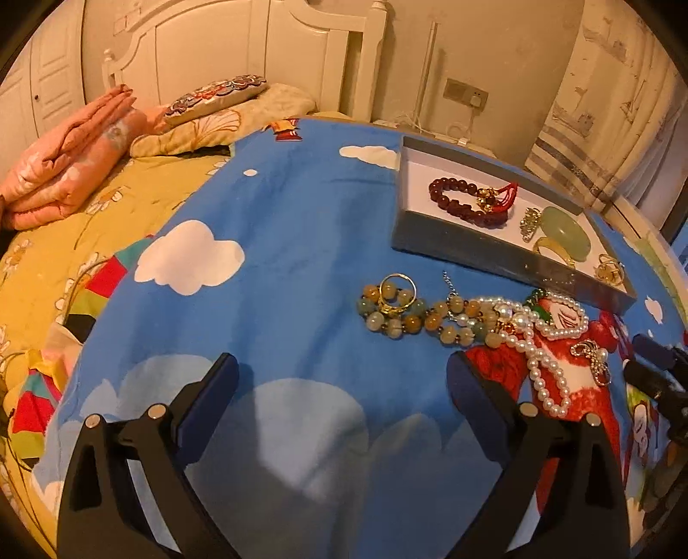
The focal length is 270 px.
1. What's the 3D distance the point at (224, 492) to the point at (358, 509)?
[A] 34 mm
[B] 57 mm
B
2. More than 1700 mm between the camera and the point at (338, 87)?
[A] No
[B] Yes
A
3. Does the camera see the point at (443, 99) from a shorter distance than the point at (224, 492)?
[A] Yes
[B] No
B
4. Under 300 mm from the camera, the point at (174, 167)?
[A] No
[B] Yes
A
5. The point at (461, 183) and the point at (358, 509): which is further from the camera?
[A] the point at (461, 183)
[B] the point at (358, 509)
A
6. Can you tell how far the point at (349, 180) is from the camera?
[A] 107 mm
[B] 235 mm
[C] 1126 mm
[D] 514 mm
B
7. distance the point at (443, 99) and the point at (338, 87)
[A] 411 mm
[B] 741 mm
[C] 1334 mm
A
